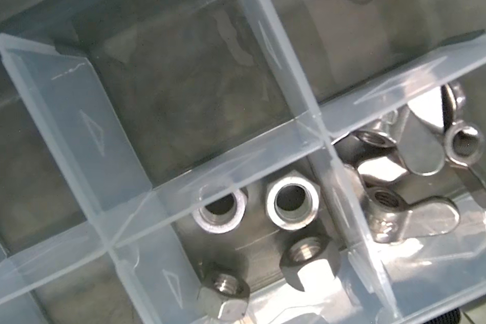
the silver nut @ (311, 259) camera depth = 14.6 centimeters
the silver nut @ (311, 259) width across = 2.6 centimeters
